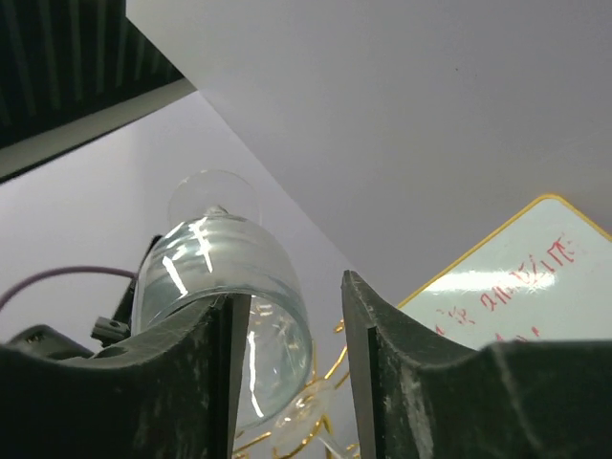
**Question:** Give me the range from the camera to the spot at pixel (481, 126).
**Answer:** 60.3 cm

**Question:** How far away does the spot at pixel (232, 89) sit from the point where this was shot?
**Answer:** 93.2 cm

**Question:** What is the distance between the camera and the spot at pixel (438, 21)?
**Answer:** 54.9 cm

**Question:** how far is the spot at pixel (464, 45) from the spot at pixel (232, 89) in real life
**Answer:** 57.5 cm

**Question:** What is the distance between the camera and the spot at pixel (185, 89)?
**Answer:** 280.6 cm

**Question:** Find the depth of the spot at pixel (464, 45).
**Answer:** 54.6 cm

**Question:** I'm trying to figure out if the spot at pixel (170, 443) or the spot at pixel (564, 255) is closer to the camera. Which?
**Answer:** the spot at pixel (170, 443)

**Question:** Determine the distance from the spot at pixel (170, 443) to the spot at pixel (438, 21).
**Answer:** 63.3 cm

